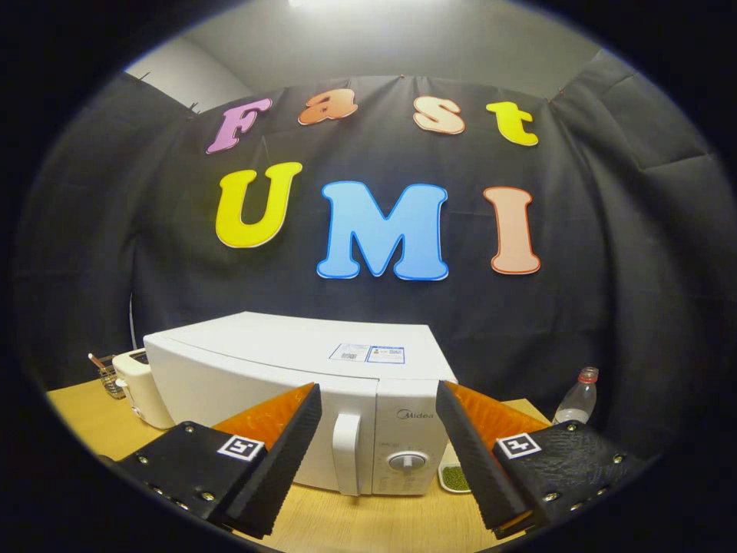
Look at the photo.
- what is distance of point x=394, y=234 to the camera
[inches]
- 25.4 in.
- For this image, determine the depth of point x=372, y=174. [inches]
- 26.3 in.
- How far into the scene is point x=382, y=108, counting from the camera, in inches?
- 27.3 in.
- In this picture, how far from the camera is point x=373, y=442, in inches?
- 6.9 in.
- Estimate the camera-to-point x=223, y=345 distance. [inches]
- 10.1 in.
